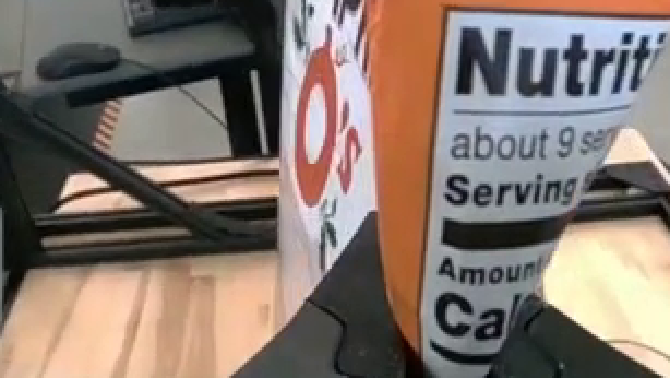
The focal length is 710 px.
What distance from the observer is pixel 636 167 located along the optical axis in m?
0.87

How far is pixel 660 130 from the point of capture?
254.3 centimetres

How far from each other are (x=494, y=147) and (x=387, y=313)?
0.02 meters

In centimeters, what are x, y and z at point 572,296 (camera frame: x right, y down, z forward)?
(24.8, 11.0, 74.1)

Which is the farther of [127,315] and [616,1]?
[127,315]

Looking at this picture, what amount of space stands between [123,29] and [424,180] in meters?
1.24

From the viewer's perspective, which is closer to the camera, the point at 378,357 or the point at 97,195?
the point at 378,357

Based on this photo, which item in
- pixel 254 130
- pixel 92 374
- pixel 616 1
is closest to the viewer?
pixel 616 1

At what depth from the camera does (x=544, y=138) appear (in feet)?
0.20

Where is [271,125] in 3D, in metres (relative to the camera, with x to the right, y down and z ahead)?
(-0.105, -0.107, 1.179)

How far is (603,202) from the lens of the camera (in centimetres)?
83.0

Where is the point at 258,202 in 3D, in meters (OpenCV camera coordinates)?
(-0.093, 0.015, 0.872)

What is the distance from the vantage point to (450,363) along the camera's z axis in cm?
7.1

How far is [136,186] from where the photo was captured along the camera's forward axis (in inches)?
30.35

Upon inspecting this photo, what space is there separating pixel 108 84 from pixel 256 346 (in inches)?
21.81

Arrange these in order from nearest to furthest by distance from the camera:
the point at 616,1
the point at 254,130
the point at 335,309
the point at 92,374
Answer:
the point at 616,1 → the point at 335,309 → the point at 92,374 → the point at 254,130

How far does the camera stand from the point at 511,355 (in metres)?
0.07

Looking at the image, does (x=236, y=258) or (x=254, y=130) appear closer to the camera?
(x=236, y=258)

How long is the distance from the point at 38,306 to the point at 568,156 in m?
0.81

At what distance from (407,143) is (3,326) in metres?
0.80

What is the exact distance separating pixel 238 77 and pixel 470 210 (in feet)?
3.77

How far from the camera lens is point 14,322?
76.8 cm

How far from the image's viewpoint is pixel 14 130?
71.8 cm
